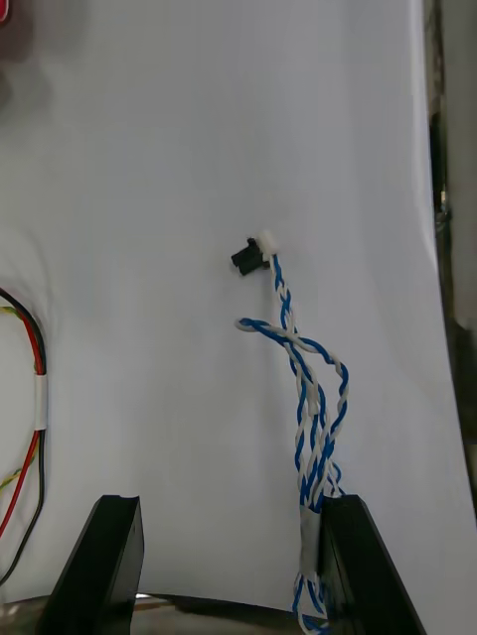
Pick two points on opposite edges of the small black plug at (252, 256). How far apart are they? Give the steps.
True span ≈ 1.0 cm
Opposite edges: (236, 266), (261, 251)
Span in pixels = √((261 − 236)² + (266 − 251)²) = 29 px
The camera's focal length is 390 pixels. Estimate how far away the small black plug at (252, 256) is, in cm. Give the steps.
Distance from the camera = focal length × true span ÷ span in pixels = 390 × 1.0 ÷ 29 = 13.4 cm
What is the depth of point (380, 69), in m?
0.122
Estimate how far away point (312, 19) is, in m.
0.119
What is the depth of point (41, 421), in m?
0.159
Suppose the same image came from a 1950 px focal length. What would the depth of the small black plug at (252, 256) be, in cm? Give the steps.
Distance from the camera = focal length × true span ÷ span in pixels = 1950 × 1.0 ÷ 29 = 67.2 cm
